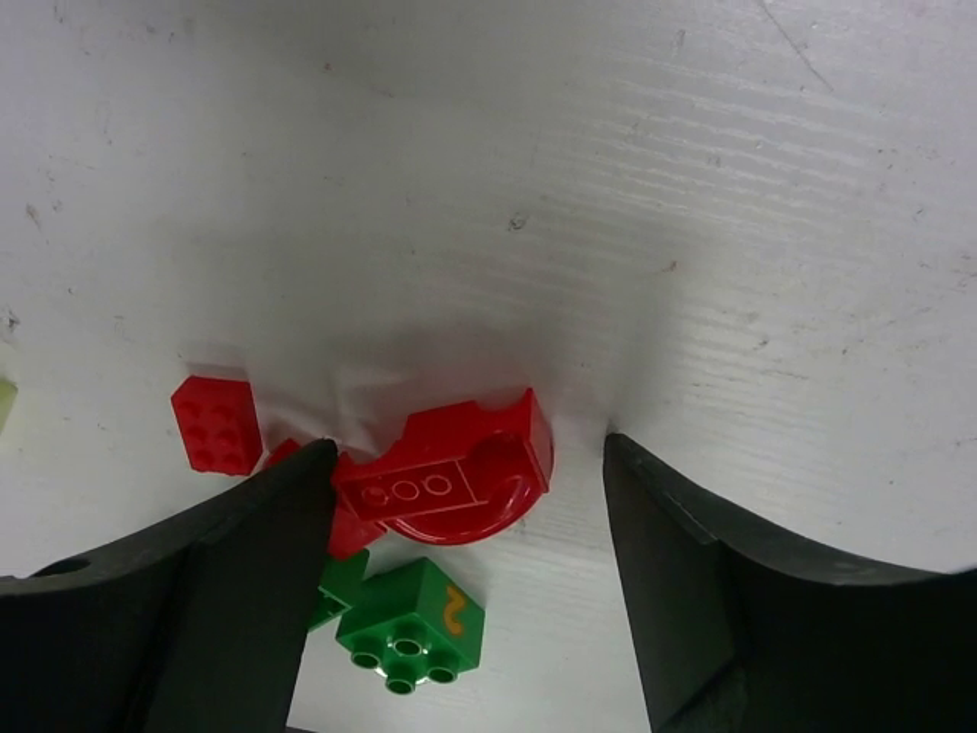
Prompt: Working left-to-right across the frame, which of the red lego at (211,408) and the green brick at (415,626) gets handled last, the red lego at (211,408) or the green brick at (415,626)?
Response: the green brick

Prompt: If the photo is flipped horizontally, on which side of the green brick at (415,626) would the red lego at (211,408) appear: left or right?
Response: right

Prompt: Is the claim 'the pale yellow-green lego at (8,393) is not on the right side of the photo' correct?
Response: yes

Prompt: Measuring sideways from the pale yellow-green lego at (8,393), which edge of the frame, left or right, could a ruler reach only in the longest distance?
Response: right

